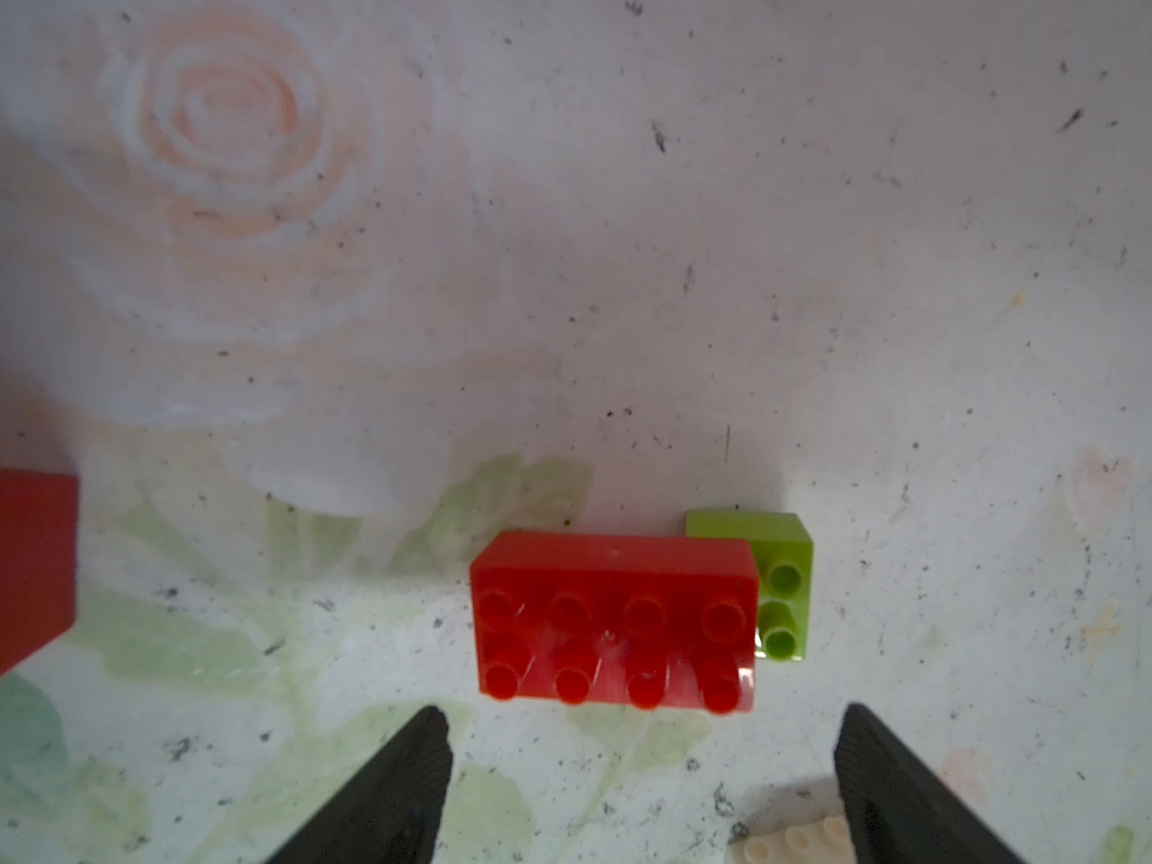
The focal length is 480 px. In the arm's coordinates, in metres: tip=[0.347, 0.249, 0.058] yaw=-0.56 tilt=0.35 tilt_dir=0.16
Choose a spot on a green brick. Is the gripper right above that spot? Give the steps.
Green brick: at (782, 544)
Where the gripper would land: (628, 675)
Offset right in the picture ~ 0.041 m
Offset up in the picture ~ 0.022 m
Picture right, in the arm's axes = (cos(yaw), sin(yaw)) = (cos(-0.56), sin(-0.56)) = (0.847, -0.531)
Picture up, in the arm's axes = (-sin(yaw), cos(yaw)) = (0.531, 0.847)
Move = offset right * picture right + offset up * picture up = 0.041 * (0.847, -0.531) + 0.022 * (0.531, 0.847) = (0.046, -0.003) m
New position = tip + move = (0.347, 0.249) + (0.046, -0.003) = (0.393, 0.246) m
Distance to move = sqrt(0.046**2 + (-0.003)**2) = 0.046 m
Lined up (within 0.02 m)? 0.046 >= 0.02, so no
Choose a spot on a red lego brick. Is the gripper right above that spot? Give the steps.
Red lego brick: at (605, 619)
Where the gripper would land: (628, 675)
Offset right in the picture ~ -0.004 m
Offset up in the picture ~ 0.012 m
Picture right, in the arm's axes = (cos(yaw), sin(yaw)) = (cos(-0.56), sin(-0.56)) = (0.847, -0.531)
Picture up, in the arm's axes = (-sin(yaw), cos(yaw)) = (0.531, 0.847)
Move = offset right * picture right + offset up * picture up = -0.004 * (0.847, -0.531) + 0.012 * (0.531, 0.847) = (0.003, 0.012) m
New position = tip + move = (0.347, 0.249) + (0.003, 0.012) = (0.350, 0.261) m
Distance to move = sqrt(0.003**2 + 0.012**2) = 0.012 m
Lined up (within 0.02 m)? 0.012 < 0.02, so yes
